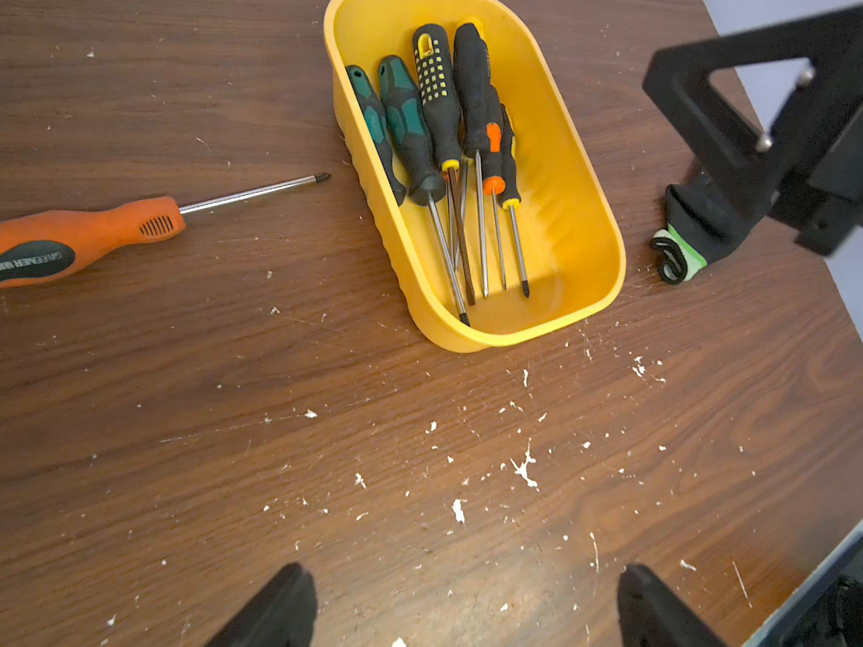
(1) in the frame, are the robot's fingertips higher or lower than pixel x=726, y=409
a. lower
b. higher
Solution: a.
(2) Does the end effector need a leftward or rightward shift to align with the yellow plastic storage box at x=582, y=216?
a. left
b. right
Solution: b.
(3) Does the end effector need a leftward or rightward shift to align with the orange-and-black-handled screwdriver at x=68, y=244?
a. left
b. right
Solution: a.
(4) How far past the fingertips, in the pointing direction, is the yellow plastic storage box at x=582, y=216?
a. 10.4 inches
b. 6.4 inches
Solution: a.
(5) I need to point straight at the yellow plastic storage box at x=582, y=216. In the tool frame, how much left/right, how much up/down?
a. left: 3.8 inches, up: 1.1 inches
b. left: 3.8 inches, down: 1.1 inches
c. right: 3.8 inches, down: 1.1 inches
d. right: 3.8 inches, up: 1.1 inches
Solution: d.
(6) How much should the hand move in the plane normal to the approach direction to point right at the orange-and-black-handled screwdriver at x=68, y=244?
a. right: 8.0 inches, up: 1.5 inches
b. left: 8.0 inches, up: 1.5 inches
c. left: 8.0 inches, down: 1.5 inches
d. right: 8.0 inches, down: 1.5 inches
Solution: b.
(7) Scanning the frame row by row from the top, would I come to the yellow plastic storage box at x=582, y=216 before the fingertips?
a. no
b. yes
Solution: b.
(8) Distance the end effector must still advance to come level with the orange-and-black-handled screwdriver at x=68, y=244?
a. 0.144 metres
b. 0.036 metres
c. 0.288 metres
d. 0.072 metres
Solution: a.
